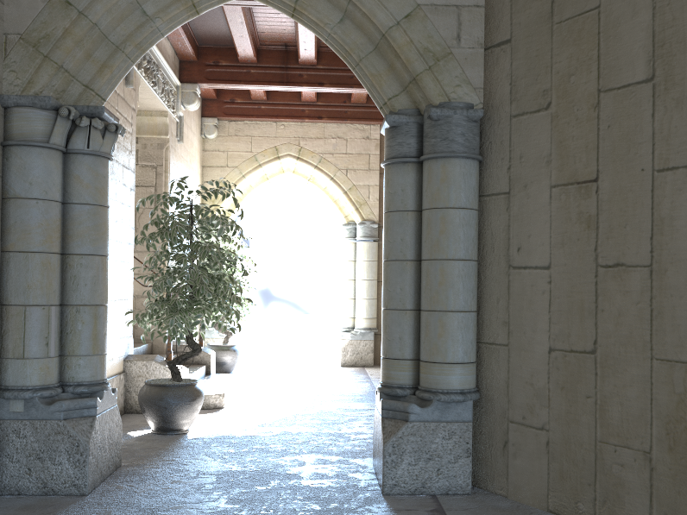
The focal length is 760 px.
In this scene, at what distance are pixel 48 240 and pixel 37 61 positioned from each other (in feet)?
2.57

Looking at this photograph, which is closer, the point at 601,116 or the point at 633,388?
the point at 633,388

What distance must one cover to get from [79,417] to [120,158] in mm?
2492

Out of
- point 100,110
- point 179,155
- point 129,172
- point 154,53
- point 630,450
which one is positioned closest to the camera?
point 630,450

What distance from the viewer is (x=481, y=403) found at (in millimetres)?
3508

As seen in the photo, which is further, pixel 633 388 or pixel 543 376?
pixel 543 376

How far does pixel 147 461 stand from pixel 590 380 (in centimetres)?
233

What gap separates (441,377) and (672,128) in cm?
142

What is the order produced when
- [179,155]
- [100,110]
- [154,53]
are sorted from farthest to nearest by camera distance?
[179,155], [154,53], [100,110]

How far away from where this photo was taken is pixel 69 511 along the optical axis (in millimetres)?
3070

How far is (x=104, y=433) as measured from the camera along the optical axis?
3.58 m

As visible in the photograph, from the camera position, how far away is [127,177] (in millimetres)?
5616

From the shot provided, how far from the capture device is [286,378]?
789cm

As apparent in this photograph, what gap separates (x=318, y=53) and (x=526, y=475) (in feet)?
17.9

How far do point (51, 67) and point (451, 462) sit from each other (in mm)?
2484

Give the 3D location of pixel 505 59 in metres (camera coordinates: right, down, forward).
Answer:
(0.73, -0.89, 3.47)

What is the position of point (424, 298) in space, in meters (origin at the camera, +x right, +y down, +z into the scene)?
(0.37, 0.19, 3.49)

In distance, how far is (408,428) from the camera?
3376 millimetres

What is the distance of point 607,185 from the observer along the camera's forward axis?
293 cm

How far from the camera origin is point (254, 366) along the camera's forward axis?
910cm

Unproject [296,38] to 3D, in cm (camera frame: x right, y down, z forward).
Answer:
(-45, -209, 741)

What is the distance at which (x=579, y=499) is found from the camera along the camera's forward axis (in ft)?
9.77

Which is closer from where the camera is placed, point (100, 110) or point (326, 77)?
point (100, 110)
